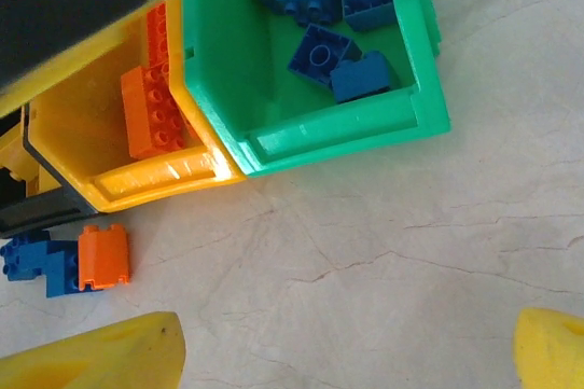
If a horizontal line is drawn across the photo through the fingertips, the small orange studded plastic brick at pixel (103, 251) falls above it.
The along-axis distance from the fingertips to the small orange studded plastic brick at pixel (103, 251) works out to 17 cm.
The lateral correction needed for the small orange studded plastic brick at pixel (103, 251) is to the left.
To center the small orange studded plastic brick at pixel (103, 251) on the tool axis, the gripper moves 17 cm left and 11 cm down.
